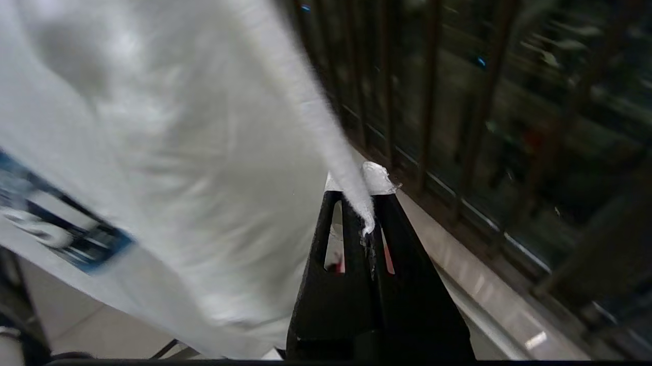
Q1. What is the range offset of the spot at [636, 317] behind the spot at [559, 88]?
A1. I'd say 8.5 cm.

Q2. Identify the one closer to the camera: the spot at [539, 339] or the spot at [397, 152].
A2. Should be the spot at [539, 339].

Q3. whether the spot at [565, 143] is farther from the viewer than the spot at [485, 247]
Yes or no?
A3. No

Q4. How far back from the lens is the spot at [490, 147]?
A4. It's about 65.6 cm away.

